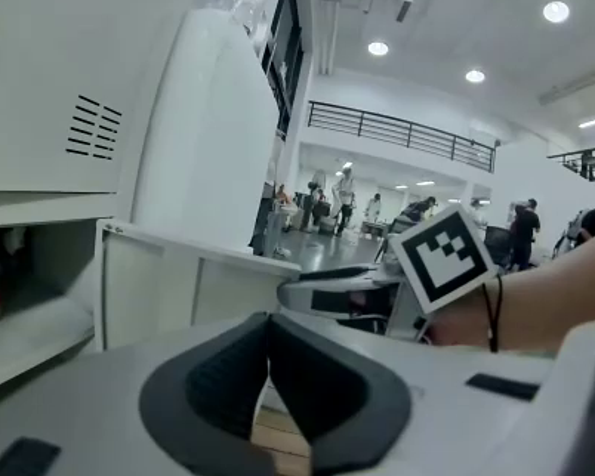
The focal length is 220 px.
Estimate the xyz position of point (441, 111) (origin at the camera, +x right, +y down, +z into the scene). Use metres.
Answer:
(4.079, -3.284, 5.094)

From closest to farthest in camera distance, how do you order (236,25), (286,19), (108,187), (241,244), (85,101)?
(85,101)
(108,187)
(236,25)
(241,244)
(286,19)

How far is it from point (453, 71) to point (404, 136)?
214.8 centimetres

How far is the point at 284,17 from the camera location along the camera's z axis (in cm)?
274.0

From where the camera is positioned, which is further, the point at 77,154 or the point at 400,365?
the point at 77,154

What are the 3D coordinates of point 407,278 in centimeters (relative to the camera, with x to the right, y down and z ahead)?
(8.3, 3.2, 16.4)

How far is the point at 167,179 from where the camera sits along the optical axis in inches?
11.41

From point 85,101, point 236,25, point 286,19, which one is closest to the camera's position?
point 85,101

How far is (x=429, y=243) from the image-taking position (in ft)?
0.53

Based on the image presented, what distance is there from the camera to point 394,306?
0.567ft

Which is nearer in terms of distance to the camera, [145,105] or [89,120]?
[89,120]

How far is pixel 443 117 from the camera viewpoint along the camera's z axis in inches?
201.96

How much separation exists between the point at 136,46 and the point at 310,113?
6.10m

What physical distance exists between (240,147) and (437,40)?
6055 mm

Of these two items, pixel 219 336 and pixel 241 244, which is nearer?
pixel 219 336

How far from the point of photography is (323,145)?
559.0 centimetres

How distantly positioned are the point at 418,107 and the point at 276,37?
4610mm

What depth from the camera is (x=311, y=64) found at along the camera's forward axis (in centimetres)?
443.8

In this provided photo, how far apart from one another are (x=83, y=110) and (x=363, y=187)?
616.6cm

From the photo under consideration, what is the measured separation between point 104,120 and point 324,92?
6416mm

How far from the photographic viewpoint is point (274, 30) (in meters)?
2.24

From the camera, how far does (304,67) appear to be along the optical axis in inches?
174.92

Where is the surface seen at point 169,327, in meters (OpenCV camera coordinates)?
(-0.159, 0.120, 0.254)
